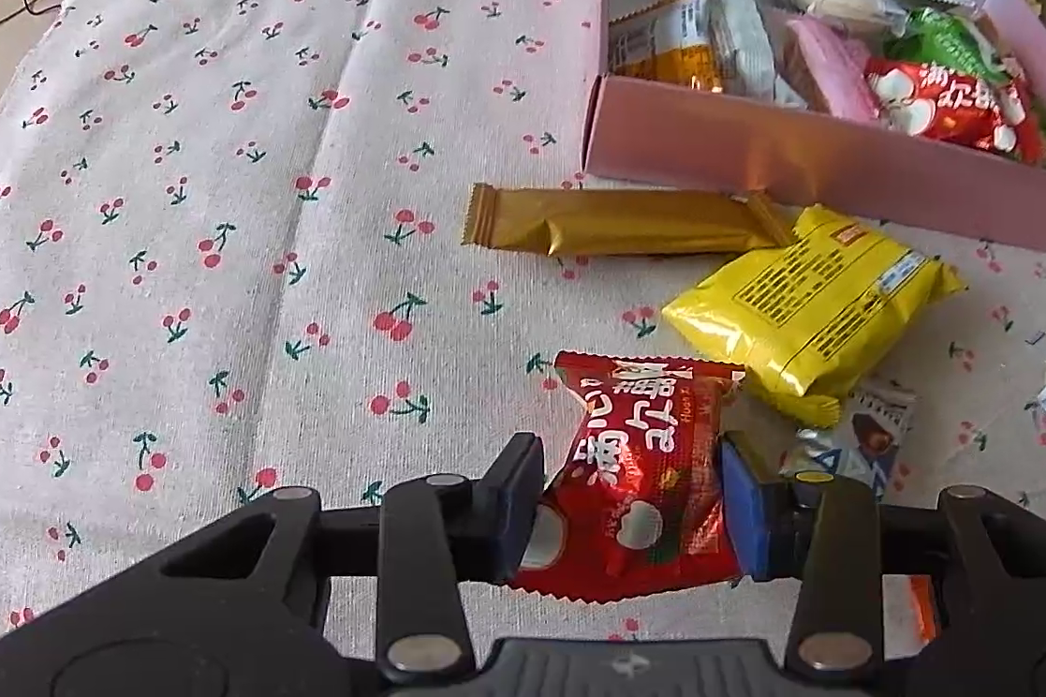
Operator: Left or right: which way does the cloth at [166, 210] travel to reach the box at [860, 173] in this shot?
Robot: Right.
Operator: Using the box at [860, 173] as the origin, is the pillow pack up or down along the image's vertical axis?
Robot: Down.
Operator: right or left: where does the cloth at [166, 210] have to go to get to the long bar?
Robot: Right.
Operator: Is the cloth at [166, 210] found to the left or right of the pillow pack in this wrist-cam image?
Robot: Left.
